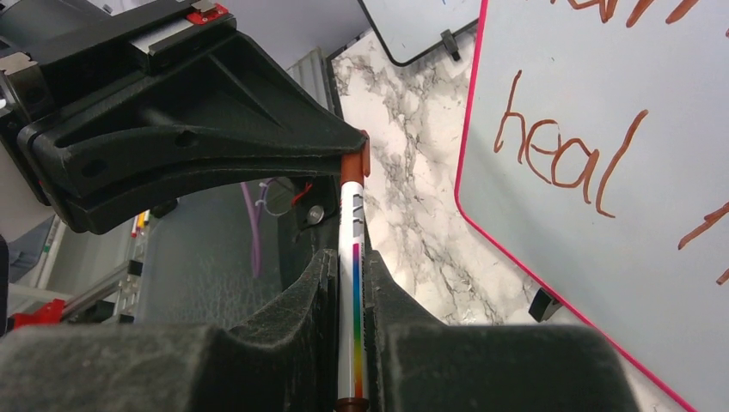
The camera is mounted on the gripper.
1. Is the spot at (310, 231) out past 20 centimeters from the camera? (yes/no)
Yes.
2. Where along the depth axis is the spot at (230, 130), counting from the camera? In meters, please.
~0.153 meters.
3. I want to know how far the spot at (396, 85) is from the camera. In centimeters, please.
~55.8 centimeters.
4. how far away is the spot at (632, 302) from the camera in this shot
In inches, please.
~9.6 inches.
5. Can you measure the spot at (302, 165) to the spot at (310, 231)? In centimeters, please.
~36.0 centimeters.
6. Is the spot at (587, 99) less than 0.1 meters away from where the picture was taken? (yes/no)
No.
